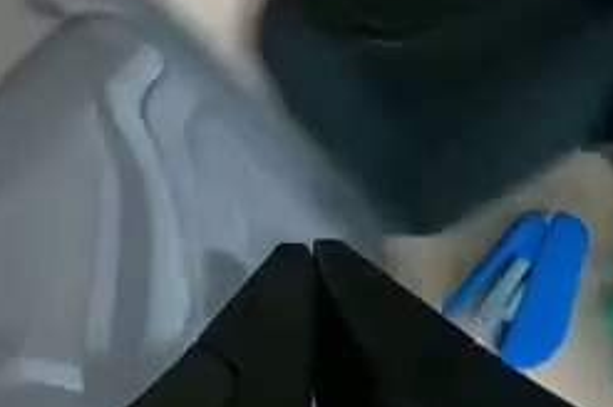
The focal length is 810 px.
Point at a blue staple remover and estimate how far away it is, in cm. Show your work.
Pixel: (512, 304)
Edge pixels: (491, 248), (570, 317)
Span in pixels = √((570 − 491)² + (317 − 248)²) = 105 px
Real span ≈ 2.4 cm
Depth = focal length × real span ÷ span in pixels = 810 × 2.4 ÷ 105 = 18.5 cm
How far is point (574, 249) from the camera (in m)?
0.191
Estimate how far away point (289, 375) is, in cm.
6.8
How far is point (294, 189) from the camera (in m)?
0.222
